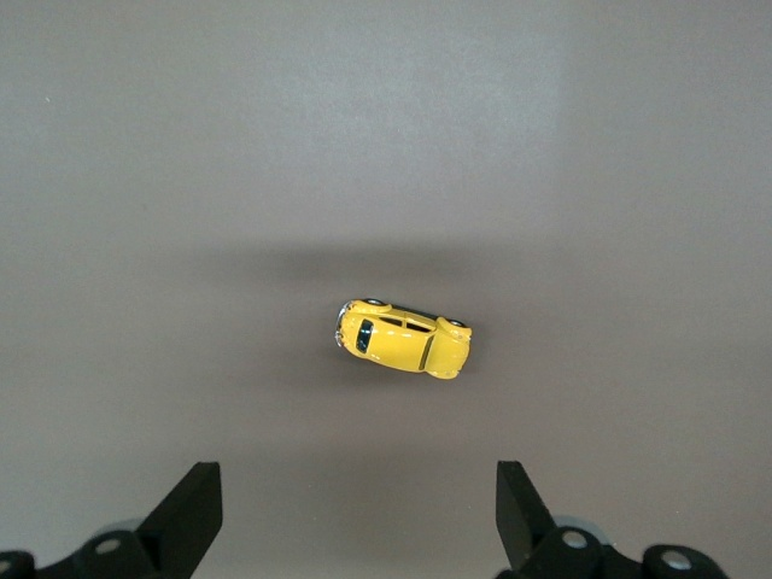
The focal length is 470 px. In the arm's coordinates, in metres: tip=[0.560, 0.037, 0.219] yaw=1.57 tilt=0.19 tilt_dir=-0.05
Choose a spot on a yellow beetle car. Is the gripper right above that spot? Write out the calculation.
Yellow beetle car: at (395, 337)
Spot straight below the gripper: (379, 293)
Gap right in the image ~ 0.012 m
Gap up in the image ~ -0.024 m
Image right, in the arm's axes = (cos(yaw), sin(yaw)) = (cos(1.57), sin(1.57)) = (0.001, 1.000)
Image up, in the arm's axes = (-sin(yaw), cos(yaw)) = (-1.000, 0.001)
Move = gap right * image right + gap up * image up = 0.012 * (0.001, 1.000) + (-0.024) * (-1.000, 0.001) = (0.024, 0.012) m
Target = tip + move = (0.560, 0.037) + (0.024, 0.012) = (0.584, 0.049) m
Distance to move = sqrt(0.024**2 + 0.012**2) = 0.027 m
Lined up (within 0.02 m)? 0.027 >= 0.02, so no
